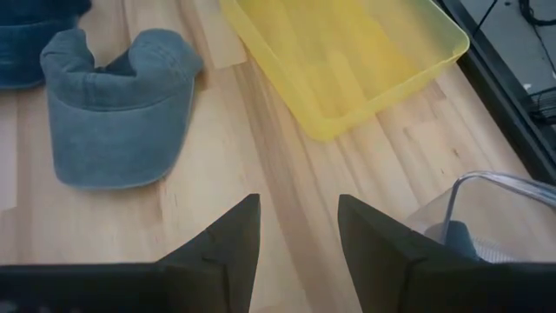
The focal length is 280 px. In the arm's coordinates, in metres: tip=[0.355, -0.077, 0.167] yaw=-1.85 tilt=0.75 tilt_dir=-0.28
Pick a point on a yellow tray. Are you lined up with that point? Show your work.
Yellow tray: at (348, 60)
Spot straight below the gripper: (286, 246)
Gap right in the picture ≈ 0.079 m
Gap up in the picture ≈ 0.220 m
Picture right, in the arm's axes = (cos(yaw), sin(yaw)) = (cos(-1.85), sin(-1.85)) = (-0.276, -0.961)
Picture up, in the arm's axes = (-sin(yaw), cos(yaw)) = (0.961, -0.276)
Move = gap right × picture right + gap up × picture up = 0.079 × (-0.276, -0.961) + 0.220 × (0.961, -0.276) = (0.190, -0.137) m
New position = tip + move = (0.355, -0.077) + (0.190, -0.137) = (0.545, -0.214) m
Length of the move = √(0.190² + (-0.137)²) = 0.234 m
Lined up (within 0.02 m)? 0.234 ≥ 0.02, so no
